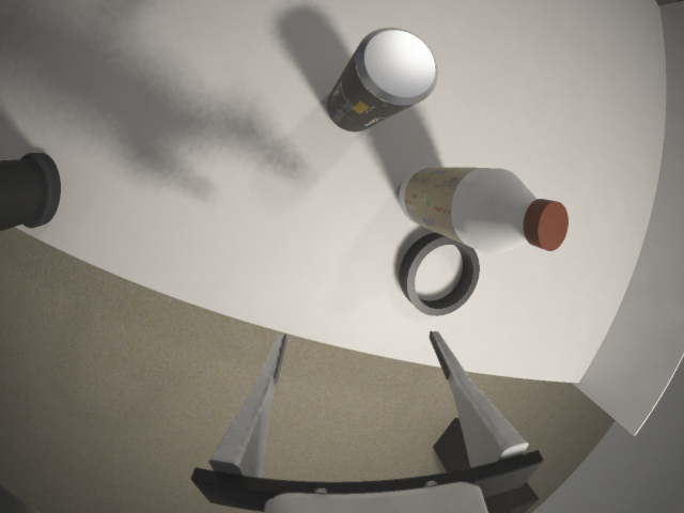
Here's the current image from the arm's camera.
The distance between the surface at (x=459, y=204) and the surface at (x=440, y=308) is 17cm.
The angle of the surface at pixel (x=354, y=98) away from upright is 0 deg.
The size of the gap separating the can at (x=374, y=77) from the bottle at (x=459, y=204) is 6cm.
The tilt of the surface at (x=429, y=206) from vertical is 0 deg.
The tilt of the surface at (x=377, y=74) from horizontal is 0 deg.
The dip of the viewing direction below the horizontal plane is 71 deg.
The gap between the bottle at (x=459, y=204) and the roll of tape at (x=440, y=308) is 1cm.
